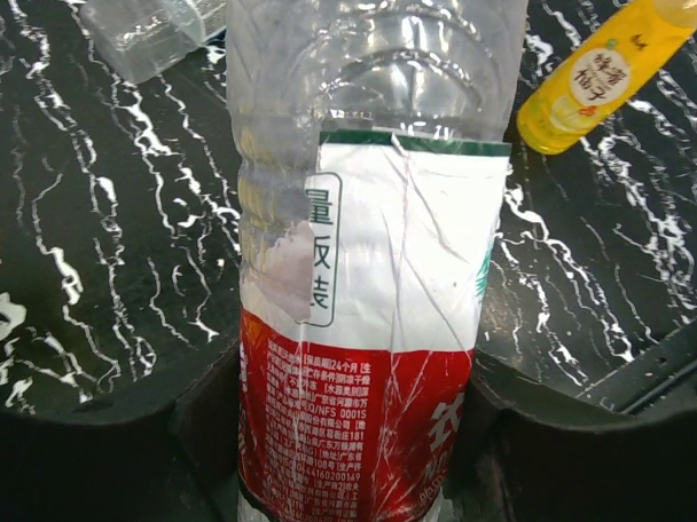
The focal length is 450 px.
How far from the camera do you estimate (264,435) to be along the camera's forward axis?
8.7cm

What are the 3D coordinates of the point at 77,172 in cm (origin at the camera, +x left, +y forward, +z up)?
(24.2, 39.7, 7.9)

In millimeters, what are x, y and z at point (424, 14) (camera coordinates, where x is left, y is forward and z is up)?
(-11, 65, 36)

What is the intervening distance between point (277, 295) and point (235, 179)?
0.364 metres

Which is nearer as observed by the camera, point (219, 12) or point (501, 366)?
point (501, 366)

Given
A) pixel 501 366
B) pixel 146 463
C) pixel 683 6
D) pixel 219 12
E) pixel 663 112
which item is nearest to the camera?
pixel 146 463

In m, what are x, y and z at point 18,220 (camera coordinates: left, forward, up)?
(0.281, 0.378, 0.035)

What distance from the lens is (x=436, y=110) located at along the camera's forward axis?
0.069m

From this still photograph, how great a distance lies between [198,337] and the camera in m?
0.377

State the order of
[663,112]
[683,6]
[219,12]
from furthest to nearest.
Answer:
[663,112], [219,12], [683,6]

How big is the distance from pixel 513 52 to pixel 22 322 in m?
0.414

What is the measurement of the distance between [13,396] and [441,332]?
1.290 ft

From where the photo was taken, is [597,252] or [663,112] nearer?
[597,252]

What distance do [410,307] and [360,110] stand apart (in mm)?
33

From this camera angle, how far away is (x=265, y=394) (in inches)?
3.33

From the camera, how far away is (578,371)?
42.8cm

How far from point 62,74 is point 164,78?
0.092 m

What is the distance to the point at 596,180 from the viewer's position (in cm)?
48.9

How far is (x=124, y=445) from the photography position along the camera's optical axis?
5.5cm

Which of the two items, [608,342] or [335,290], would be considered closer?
[335,290]

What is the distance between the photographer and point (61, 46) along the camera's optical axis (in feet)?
1.397

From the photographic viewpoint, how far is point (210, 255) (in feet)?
1.303
